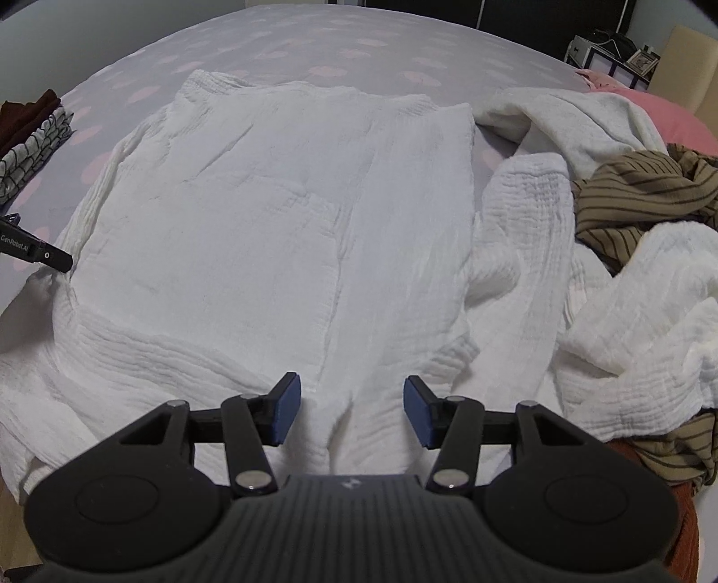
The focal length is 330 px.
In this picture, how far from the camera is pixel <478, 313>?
About 259 mm
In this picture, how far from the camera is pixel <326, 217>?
About 301 mm
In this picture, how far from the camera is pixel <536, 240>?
About 256 mm
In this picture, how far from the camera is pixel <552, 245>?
About 242 mm
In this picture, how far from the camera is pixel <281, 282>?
About 258 mm
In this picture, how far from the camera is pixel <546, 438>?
About 75 mm
